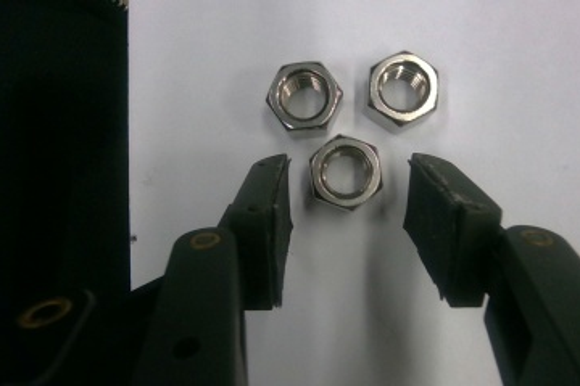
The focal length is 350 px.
- From the camera's viewpoint, would 'go left of the hex nut located at 405,68' be a good hint for finding the steel nut located at 300,76?
= yes
- Approaching the hex nut located at 405,68 to sweep it apart from the steel nut located at 300,76: come at it from the right or left, in camera terms?
= left
